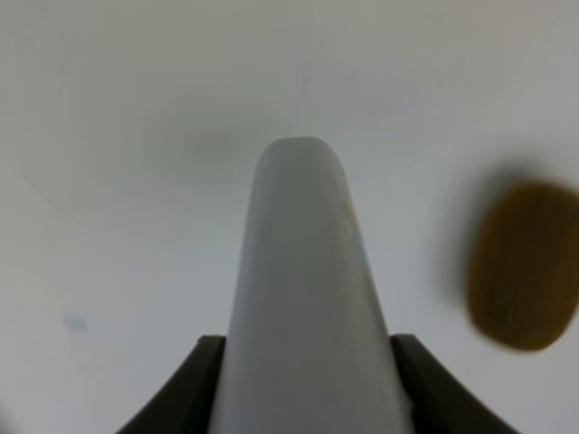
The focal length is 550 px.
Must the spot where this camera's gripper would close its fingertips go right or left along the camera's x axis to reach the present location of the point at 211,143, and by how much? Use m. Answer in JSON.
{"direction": "left", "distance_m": 0.041}

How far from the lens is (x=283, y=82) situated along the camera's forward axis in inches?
9.49

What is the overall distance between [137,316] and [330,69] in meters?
0.150

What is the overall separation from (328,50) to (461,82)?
6.3 centimetres

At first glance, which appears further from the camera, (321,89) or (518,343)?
(518,343)

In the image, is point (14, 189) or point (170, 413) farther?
point (14, 189)

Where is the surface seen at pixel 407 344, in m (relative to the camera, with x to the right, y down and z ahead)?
(0.023, 0.025, 0.112)

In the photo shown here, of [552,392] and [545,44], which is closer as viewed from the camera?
[545,44]

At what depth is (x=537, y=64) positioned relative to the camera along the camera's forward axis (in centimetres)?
25.1

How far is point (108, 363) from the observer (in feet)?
0.911

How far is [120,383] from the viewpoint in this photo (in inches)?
11.09

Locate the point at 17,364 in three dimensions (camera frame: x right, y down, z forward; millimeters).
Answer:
(-136, 71, 272)

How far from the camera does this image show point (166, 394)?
9.3 centimetres

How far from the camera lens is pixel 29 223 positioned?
25.1cm

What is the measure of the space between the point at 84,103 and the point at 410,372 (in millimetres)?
191

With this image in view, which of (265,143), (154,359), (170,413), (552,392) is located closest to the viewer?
(170,413)

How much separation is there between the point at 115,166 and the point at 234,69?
0.226 ft

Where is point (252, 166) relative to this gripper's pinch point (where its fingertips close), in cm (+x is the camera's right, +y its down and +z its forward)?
(-2.3, -5.5, 12.9)

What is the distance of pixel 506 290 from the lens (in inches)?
10.55

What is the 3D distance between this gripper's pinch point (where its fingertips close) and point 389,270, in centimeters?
16.2

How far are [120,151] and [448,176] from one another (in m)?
0.153

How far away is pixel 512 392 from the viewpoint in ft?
1.020

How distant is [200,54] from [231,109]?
0.026 m

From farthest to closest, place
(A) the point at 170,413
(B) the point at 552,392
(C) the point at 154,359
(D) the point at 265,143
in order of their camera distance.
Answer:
(B) the point at 552,392 → (C) the point at 154,359 → (D) the point at 265,143 → (A) the point at 170,413

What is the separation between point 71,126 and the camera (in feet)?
0.781

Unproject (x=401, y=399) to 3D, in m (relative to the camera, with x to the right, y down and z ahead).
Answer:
(0.020, 0.034, 0.105)

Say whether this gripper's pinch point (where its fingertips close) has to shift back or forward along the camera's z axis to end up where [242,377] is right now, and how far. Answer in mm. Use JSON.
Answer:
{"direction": "back", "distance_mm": 30}
